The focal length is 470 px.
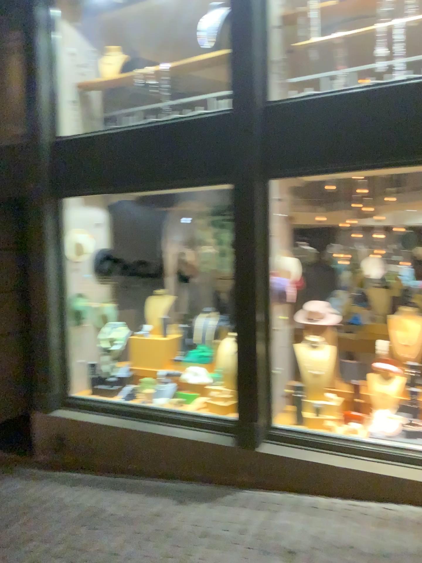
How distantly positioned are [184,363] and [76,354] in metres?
1.02

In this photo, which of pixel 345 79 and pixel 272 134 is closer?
pixel 272 134

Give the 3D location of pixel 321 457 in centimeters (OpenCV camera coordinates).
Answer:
(74, 121, 312)

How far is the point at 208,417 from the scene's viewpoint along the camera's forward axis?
366 cm

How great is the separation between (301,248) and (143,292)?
6.19ft

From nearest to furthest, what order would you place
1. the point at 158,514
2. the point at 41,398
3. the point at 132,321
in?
the point at 158,514
the point at 41,398
the point at 132,321

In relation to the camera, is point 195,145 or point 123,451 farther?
point 123,451

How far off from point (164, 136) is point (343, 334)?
209 cm

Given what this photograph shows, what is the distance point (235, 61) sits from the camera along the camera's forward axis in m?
3.33

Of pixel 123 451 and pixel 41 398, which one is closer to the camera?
pixel 123 451

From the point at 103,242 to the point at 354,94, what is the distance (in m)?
2.71

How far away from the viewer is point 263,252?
326 cm

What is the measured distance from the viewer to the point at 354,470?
3.00 metres

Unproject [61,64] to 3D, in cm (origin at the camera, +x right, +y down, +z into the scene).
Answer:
(-131, -186, 412)

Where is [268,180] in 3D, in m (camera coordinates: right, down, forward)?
(0.41, -0.66, 3.27)

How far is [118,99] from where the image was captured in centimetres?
452

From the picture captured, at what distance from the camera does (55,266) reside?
4.20m

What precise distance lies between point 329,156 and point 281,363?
1.53 metres

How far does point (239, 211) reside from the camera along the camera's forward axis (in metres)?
3.33

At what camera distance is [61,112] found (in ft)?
13.6

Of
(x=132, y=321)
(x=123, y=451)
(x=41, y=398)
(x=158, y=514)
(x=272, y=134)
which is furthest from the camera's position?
(x=132, y=321)

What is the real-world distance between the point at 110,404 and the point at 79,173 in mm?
2044

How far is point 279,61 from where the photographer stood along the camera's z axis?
3.35 meters
